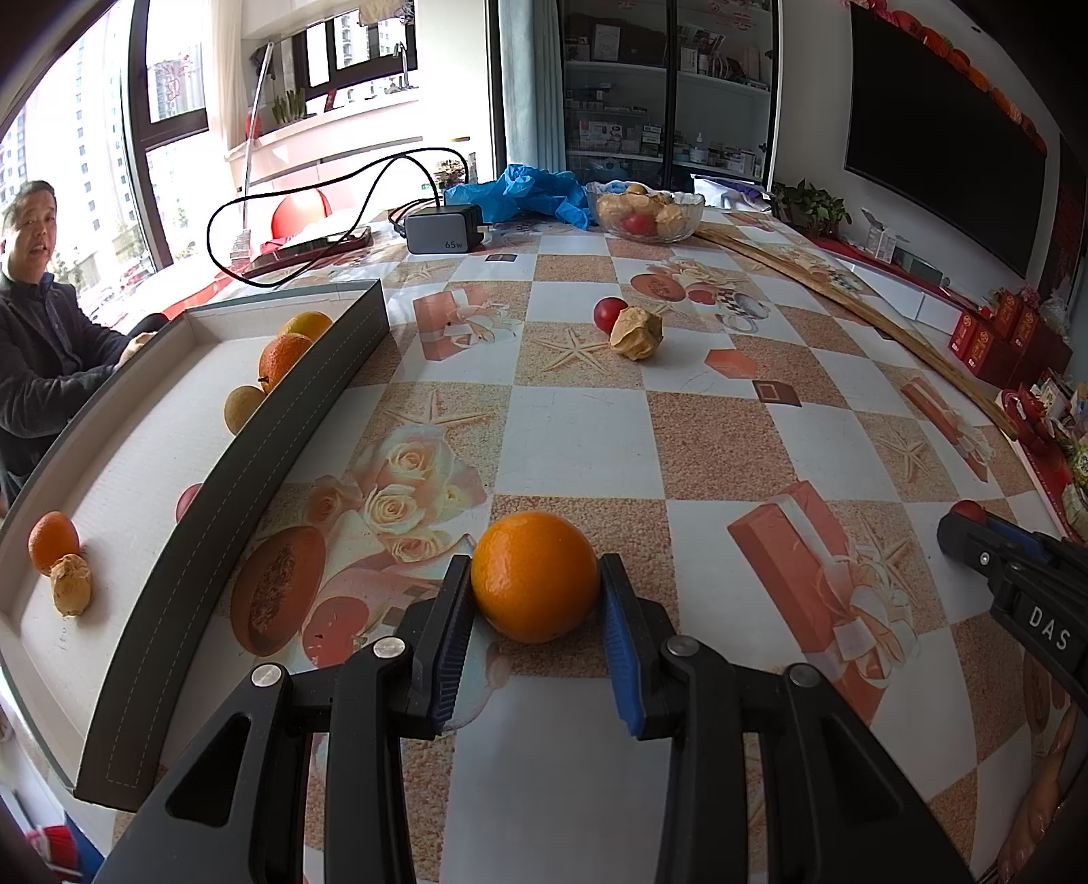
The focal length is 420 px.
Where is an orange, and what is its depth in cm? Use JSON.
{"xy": [534, 566], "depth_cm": 9.7}
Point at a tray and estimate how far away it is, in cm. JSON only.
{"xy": [179, 369], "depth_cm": 23.3}
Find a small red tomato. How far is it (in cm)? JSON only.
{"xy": [606, 311], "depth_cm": 21.4}
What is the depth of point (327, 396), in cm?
18.3
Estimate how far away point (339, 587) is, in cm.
12.3
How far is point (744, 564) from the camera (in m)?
0.13
